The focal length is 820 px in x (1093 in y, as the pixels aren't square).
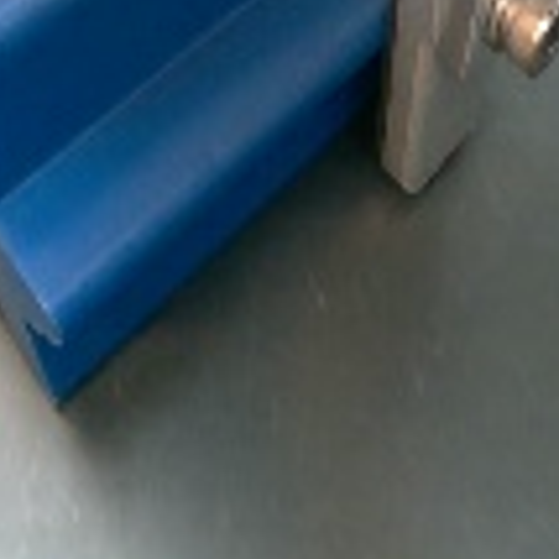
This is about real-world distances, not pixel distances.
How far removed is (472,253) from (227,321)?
41 millimetres

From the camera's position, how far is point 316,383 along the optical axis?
12.4 cm

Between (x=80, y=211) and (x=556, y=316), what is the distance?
2.94 inches

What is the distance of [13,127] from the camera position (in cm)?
10.9

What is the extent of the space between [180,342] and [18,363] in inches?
0.95

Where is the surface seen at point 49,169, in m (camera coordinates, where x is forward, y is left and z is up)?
(0.114, 0.032, 0.012)

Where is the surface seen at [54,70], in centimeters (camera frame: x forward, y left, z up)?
(11.0, 3.1, 2.1)

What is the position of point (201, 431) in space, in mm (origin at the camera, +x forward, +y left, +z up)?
(119, 11, -16)

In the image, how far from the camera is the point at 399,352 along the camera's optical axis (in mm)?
126

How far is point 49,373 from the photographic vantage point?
4.52 inches

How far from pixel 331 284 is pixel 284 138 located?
0.067ft

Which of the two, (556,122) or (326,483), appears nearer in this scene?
(326,483)

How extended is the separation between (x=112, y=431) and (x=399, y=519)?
0.042 m

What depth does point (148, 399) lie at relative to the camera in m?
0.121

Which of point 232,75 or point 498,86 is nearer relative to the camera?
point 232,75

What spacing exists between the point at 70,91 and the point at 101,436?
1.46 inches

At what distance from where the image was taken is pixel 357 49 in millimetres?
127

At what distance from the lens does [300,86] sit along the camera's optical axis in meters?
0.121

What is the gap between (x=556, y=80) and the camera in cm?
15.2

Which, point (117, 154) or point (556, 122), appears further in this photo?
point (556, 122)

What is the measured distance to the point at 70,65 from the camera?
0.365ft
